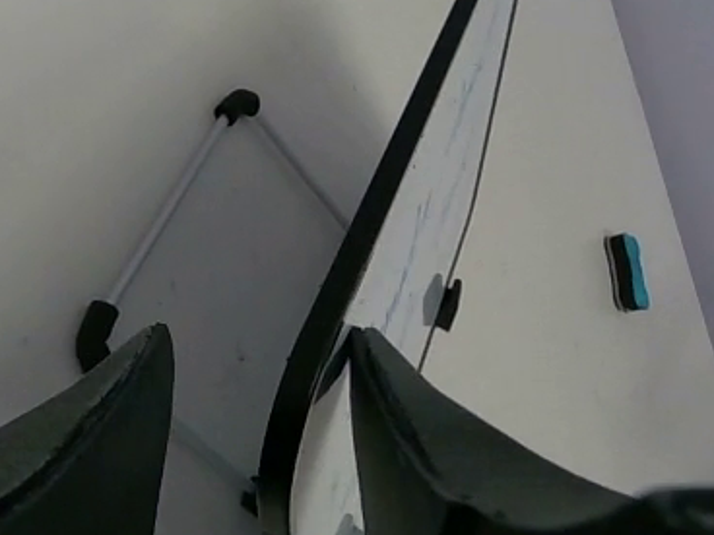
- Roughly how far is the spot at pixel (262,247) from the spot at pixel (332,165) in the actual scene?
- Roughly 0.080 metres in a straight line.
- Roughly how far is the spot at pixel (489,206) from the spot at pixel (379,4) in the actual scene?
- Roughly 0.159 metres in a straight line.
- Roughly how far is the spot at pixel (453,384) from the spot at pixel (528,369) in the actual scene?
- Roughly 0.108 metres in a straight line.
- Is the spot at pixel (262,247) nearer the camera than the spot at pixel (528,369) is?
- Yes
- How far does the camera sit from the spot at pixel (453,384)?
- Close to 0.453 metres.
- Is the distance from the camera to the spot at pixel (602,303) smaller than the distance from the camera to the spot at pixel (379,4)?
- No
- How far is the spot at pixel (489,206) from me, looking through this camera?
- Somewhere near 0.546 metres.
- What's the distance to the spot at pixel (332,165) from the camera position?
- Roughly 0.402 metres from the viewpoint.
